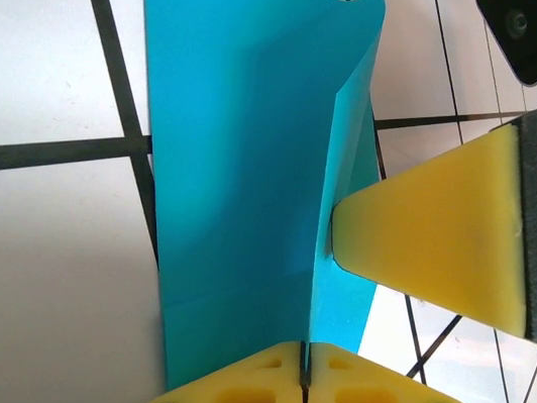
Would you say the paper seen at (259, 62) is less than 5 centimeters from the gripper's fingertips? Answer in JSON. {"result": false}
